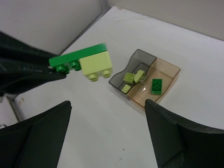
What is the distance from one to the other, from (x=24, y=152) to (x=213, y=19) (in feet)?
1.878

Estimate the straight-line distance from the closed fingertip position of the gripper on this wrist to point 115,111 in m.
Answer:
0.325

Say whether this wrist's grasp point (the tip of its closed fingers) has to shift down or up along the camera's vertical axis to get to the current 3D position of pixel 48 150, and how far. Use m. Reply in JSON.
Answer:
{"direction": "down", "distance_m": 0.027}

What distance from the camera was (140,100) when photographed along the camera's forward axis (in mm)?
453

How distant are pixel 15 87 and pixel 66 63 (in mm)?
85

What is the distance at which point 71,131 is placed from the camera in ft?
1.584

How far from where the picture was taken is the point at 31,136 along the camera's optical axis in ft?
0.252

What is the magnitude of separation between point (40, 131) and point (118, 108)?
39.0 centimetres

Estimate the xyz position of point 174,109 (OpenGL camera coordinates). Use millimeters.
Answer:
(185, -74, -411)

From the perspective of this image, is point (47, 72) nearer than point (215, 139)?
No

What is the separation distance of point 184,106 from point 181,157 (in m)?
0.379

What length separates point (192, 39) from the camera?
1.648ft

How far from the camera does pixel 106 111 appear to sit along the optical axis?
1.564ft

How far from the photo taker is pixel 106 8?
83.1cm

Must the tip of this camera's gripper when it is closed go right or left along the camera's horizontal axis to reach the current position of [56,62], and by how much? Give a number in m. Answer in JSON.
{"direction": "left", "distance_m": 0.055}

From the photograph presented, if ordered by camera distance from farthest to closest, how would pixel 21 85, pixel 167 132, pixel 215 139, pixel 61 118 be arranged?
pixel 21 85, pixel 61 118, pixel 167 132, pixel 215 139

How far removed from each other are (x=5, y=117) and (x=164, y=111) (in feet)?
2.403

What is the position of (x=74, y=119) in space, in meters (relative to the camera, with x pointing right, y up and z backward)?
(-0.139, -0.124, -0.500)

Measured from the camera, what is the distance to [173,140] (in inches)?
3.21

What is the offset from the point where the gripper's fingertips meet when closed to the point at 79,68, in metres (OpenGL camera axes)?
(-0.033, 0.038, -0.008)

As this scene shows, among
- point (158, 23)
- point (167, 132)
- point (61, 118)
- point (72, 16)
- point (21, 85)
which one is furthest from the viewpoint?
point (72, 16)

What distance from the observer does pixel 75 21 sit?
753 mm

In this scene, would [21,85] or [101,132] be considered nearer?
[21,85]

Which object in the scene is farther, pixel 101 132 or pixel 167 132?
pixel 101 132

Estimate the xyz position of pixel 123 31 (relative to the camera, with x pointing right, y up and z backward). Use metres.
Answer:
(0.050, 0.243, -0.632)

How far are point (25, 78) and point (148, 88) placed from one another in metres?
0.375

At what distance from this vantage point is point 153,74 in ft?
1.567
